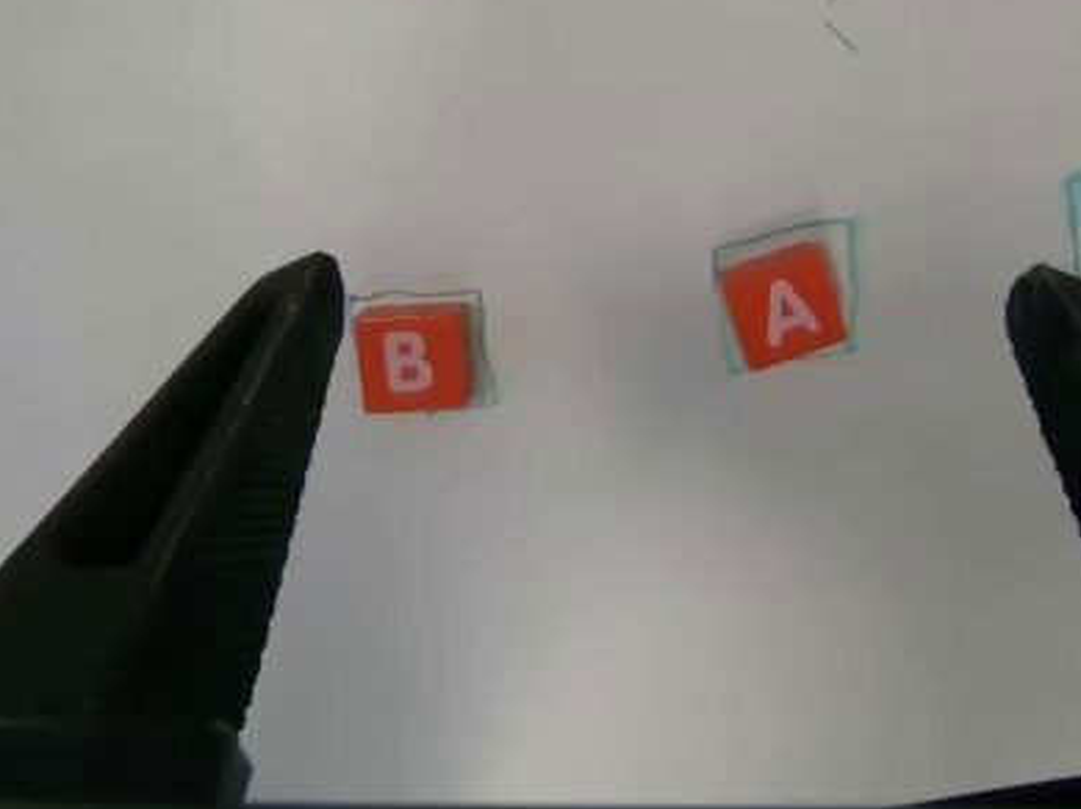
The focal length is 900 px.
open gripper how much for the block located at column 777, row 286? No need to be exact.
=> 3 cm
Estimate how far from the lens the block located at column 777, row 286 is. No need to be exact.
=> 25 cm
